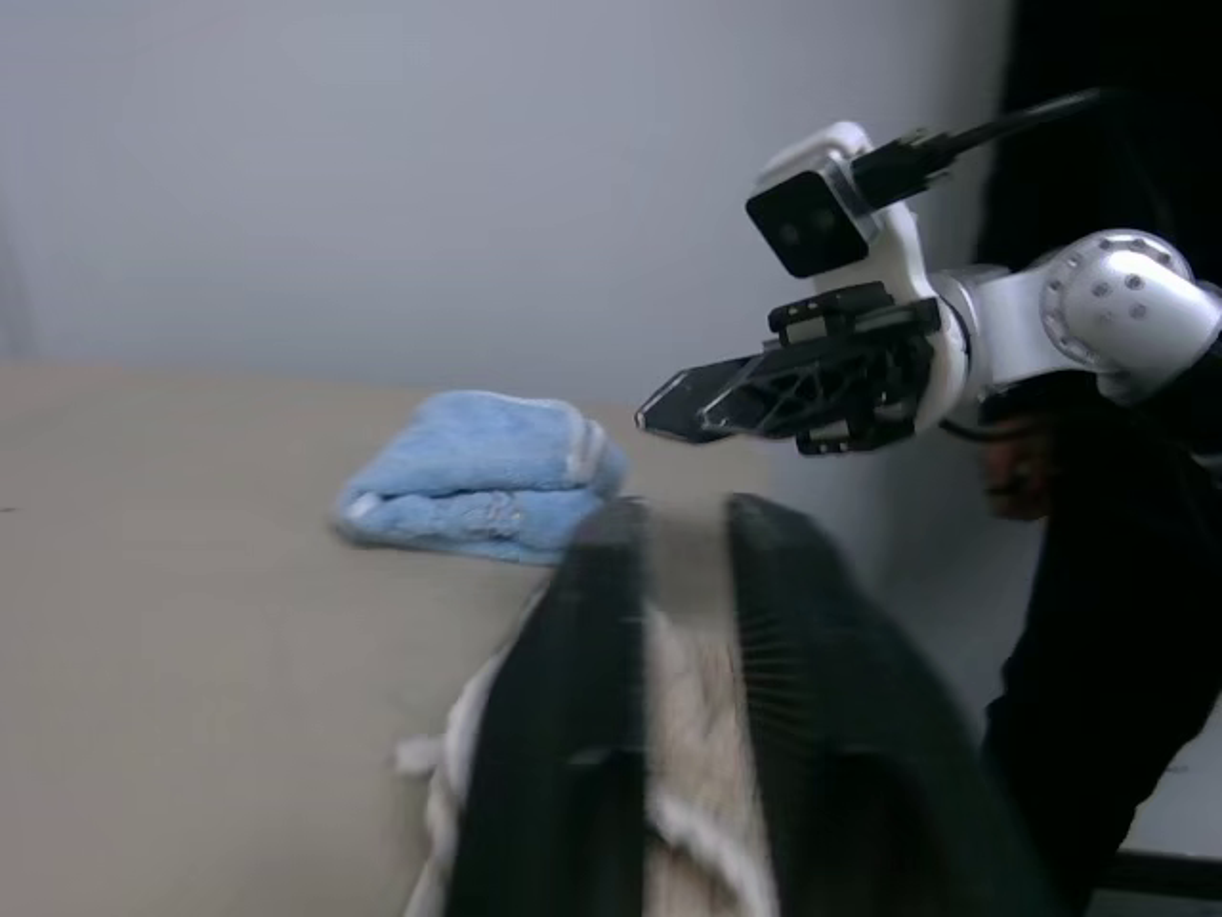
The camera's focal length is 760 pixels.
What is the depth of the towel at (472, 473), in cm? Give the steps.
Actual size ≈ 15.0 cm
Edges: (374, 461), (618, 491)
Size in the image = sqrt((618 - 374)^2 + (491 - 461)^2) = 246 px
Distance = focal length * actual size / size in the image = 760 * 15.0 / 246 = 46.3 cm
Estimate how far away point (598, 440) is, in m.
0.483
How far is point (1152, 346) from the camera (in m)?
0.306
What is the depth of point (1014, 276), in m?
0.318
